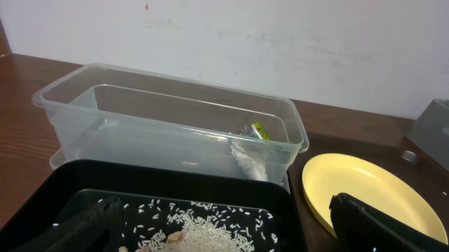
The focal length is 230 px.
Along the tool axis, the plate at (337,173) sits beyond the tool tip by 23.2 cm.
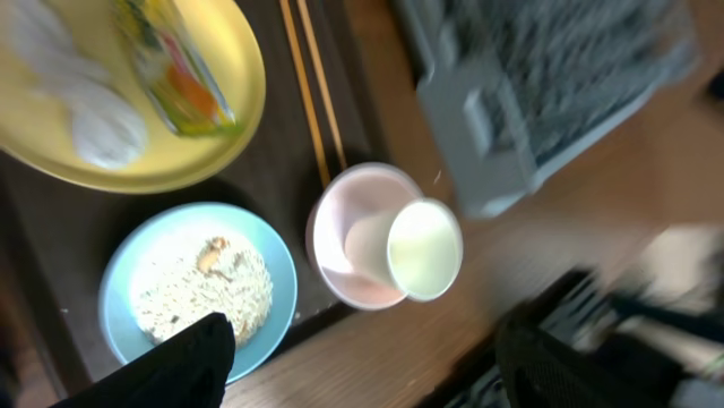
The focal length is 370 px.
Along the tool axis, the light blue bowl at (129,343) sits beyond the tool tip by 9.6 cm.
